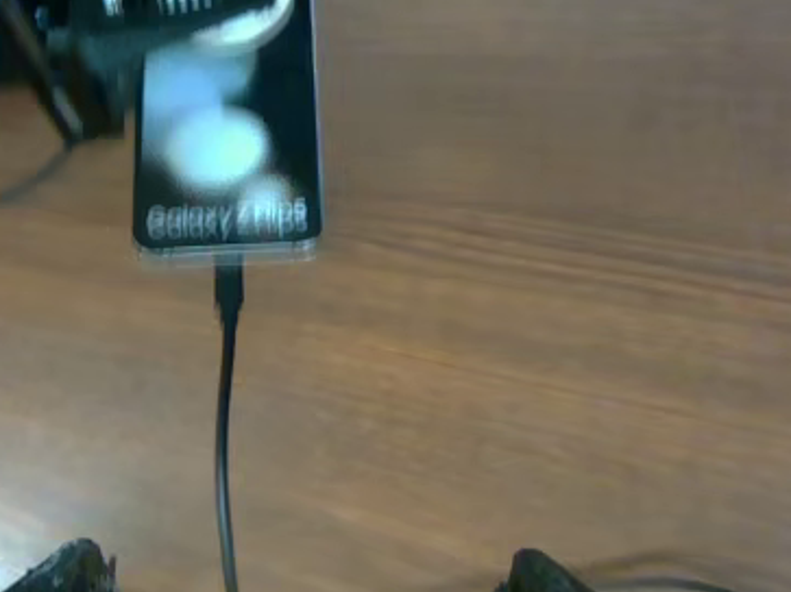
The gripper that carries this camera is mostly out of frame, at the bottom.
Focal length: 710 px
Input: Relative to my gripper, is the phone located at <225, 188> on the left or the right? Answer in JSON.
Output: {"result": "left"}
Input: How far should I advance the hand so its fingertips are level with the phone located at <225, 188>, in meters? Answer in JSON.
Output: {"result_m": 0.195}
